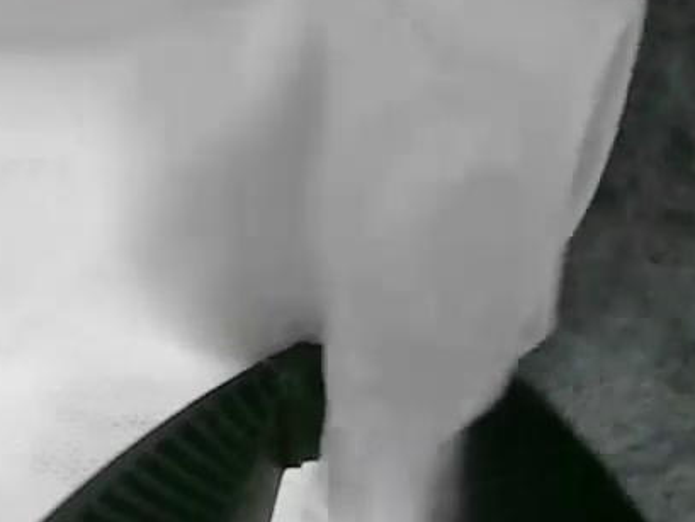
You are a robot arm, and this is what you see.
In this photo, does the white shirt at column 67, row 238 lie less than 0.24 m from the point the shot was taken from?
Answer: Yes.
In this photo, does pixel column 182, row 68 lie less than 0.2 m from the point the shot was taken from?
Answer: Yes.
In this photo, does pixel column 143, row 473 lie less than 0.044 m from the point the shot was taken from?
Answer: No.
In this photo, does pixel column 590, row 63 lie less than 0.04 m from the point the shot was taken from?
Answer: No.
